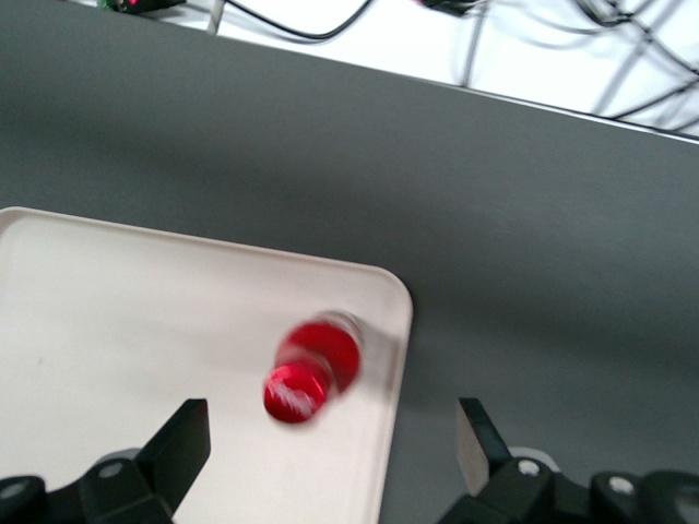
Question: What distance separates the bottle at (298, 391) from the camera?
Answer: I'd estimate 18.8cm.

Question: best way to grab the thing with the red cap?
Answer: Grip gently around its sides, below the cap.

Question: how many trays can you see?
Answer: There is one tray in view.

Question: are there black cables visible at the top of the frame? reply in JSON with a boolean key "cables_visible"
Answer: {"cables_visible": true}

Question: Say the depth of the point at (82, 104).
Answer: 37.2cm from the camera.

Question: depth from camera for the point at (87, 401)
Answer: It's roughly 35.7cm from the lens.

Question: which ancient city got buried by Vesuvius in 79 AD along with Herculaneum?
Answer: Pompeii

